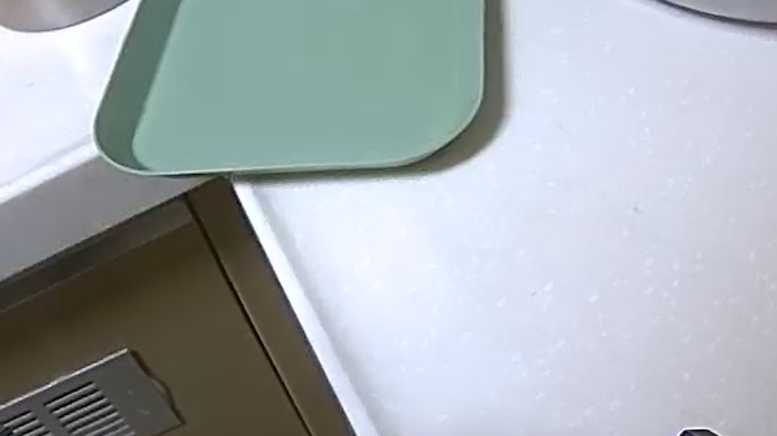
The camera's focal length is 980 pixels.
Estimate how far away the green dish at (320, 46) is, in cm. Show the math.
True size: about 13.8 cm
Edges: (120, 52), (484, 39)
Size in pixels = sqrt((484 - 120)^2 + (52 - 39)^2) = 364 px
Depth = focal length * true size / size in pixels = 980 * 13.8 / 364 = 37.2 cm
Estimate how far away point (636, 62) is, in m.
0.325
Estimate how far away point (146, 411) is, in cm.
50.7
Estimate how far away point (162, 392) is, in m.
0.501
